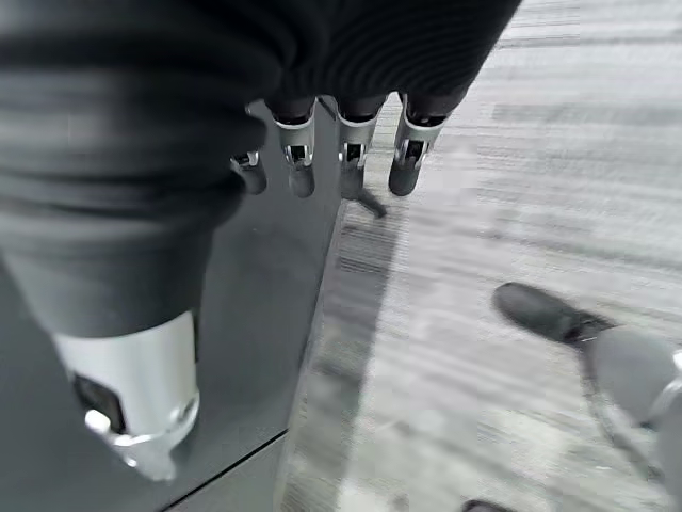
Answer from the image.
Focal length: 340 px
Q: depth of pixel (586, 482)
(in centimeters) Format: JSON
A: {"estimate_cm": 48}
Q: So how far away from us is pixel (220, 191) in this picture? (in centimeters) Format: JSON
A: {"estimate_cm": 7}
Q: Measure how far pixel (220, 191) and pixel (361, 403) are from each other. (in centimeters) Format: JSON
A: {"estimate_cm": 64}
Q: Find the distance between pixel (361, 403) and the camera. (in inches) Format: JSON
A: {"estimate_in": 25}
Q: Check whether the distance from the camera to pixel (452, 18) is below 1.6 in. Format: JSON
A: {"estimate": false}
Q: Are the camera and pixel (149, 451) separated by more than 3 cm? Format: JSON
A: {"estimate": true}
